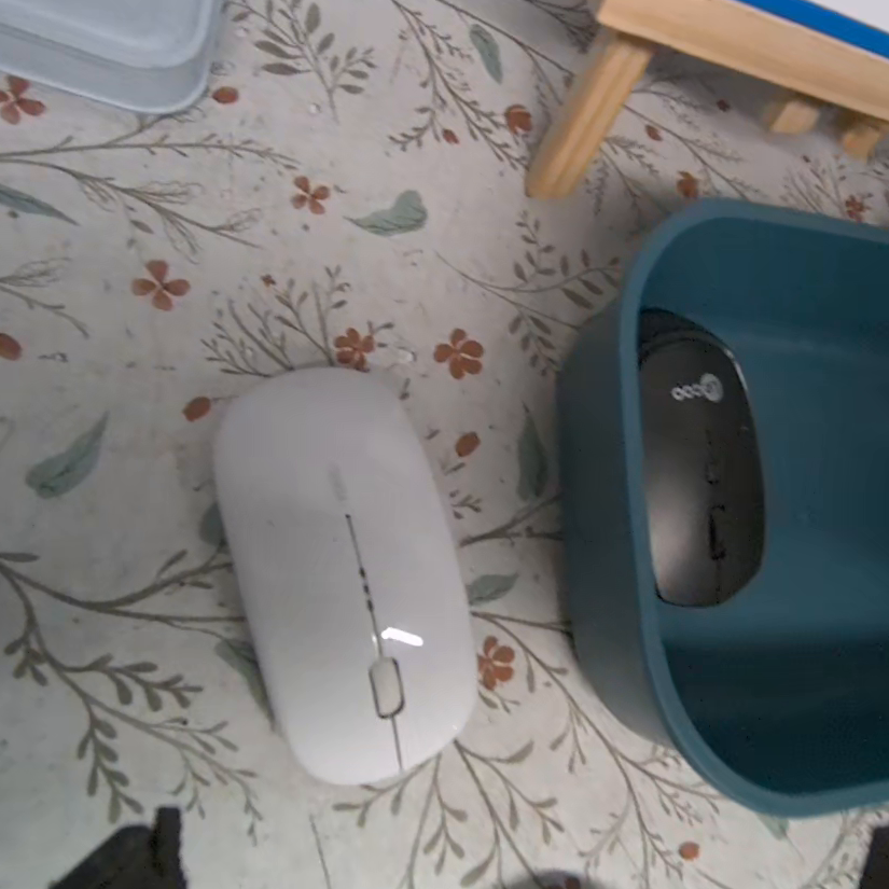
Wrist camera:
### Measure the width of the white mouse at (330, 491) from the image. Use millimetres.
Around 56 mm, I'd say.

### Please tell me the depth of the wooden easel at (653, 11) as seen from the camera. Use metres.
About 0.197 m.

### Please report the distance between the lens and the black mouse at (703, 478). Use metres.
0.239 m, roughly.

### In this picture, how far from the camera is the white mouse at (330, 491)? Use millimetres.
Looks like 190 mm.

